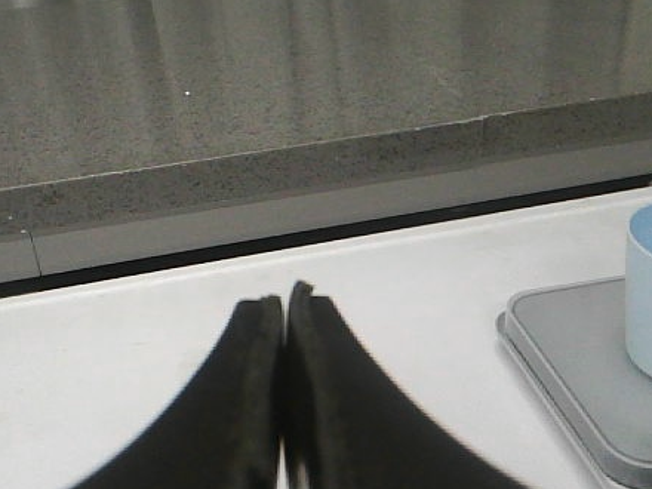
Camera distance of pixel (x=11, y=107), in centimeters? 67.6
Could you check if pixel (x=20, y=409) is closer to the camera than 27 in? Yes
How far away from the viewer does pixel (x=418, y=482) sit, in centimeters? 6.9
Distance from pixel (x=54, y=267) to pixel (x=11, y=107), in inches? 7.9
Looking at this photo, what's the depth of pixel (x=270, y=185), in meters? 0.579
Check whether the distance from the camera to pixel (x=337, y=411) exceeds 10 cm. No
